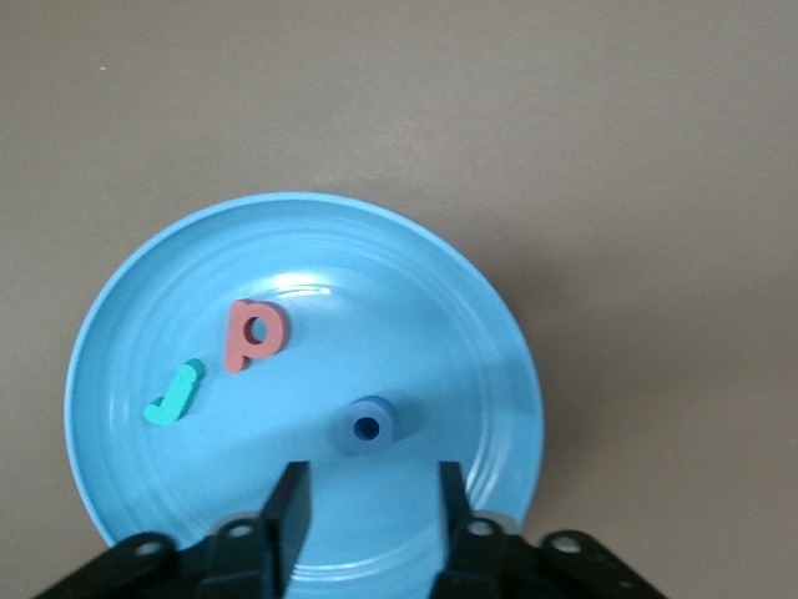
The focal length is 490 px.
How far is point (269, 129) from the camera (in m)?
0.20
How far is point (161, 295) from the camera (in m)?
0.20
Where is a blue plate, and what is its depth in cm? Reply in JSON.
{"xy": [394, 318], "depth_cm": 20.6}
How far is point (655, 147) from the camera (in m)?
0.20
